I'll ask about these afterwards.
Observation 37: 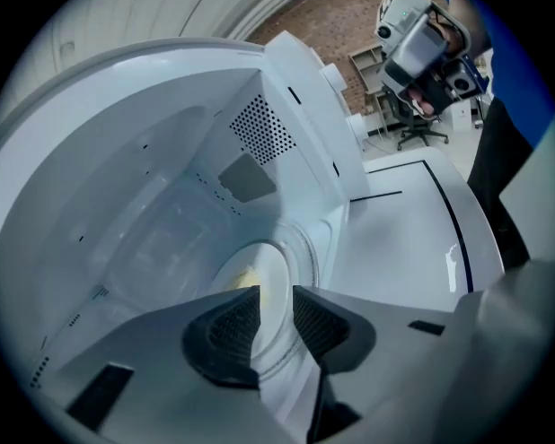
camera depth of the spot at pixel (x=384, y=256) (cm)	14
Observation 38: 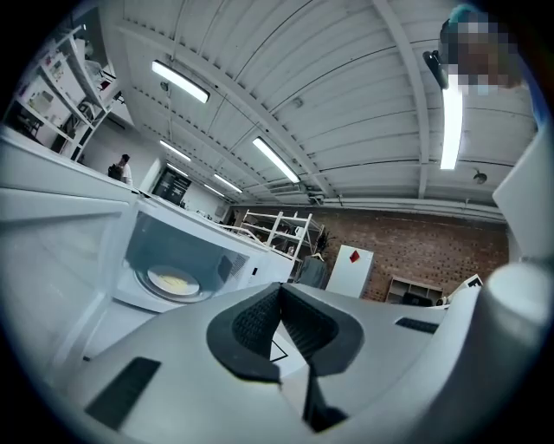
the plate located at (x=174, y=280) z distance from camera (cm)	30
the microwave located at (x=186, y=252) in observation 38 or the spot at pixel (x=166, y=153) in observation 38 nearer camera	microwave located at (x=186, y=252) in observation 38
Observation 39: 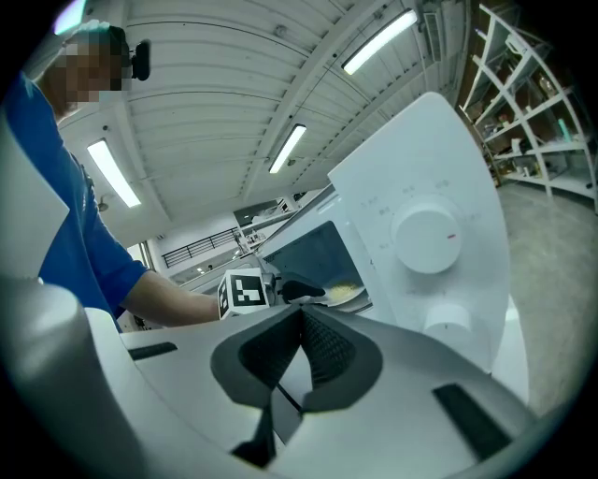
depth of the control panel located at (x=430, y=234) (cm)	6
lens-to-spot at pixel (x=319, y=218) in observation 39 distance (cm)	18
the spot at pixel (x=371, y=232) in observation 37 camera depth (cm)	17
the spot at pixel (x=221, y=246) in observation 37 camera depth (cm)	28
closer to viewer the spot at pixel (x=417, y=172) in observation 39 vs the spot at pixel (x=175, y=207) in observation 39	spot at pixel (x=417, y=172) in observation 39
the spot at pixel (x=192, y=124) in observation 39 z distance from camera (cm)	124
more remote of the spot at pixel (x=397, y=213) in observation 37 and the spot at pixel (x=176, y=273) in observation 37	spot at pixel (x=176, y=273) in observation 37
